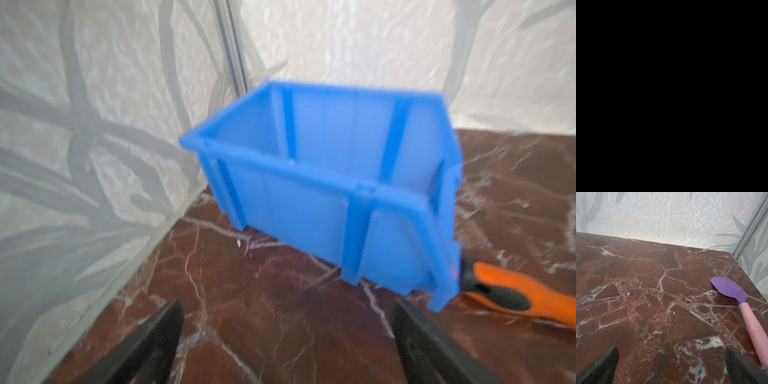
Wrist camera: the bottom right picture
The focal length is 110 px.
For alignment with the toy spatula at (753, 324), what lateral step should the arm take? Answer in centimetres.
Right 15.1 centimetres
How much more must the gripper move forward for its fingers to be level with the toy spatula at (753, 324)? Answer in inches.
~3.2 inches
